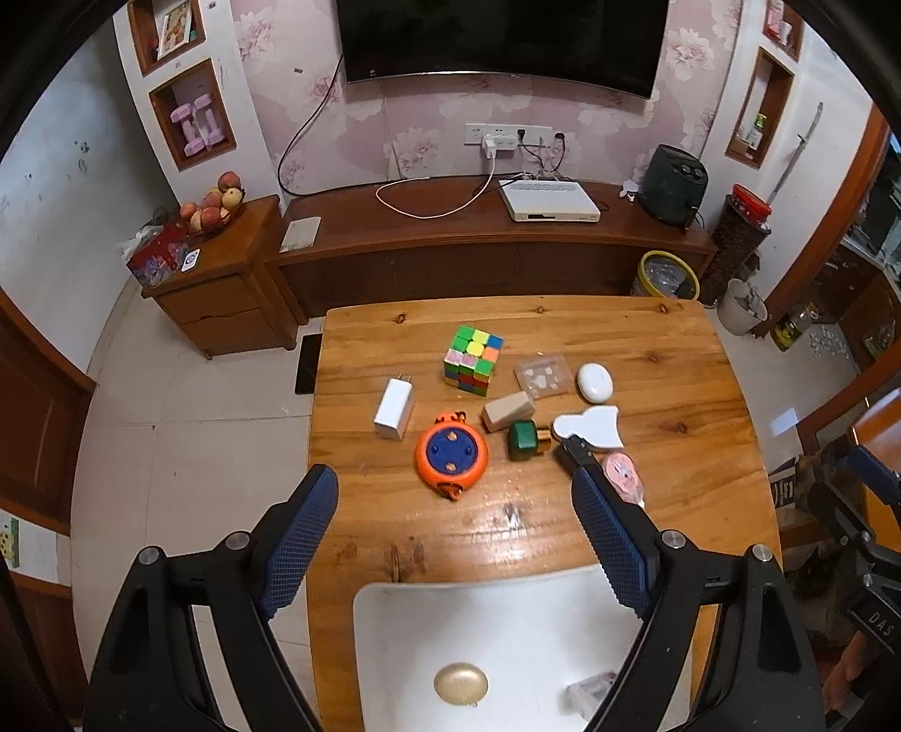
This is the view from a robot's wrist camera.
Width of the orange tape measure at (451,453) greater than 0.03m?
(1) Yes
(2) No
Answer: (1) Yes
Find the distance between the orange tape measure at (451,453) and the camera.
(1) 0.131m
(2) 0.214m
(3) 0.351m
Answer: (3) 0.351m
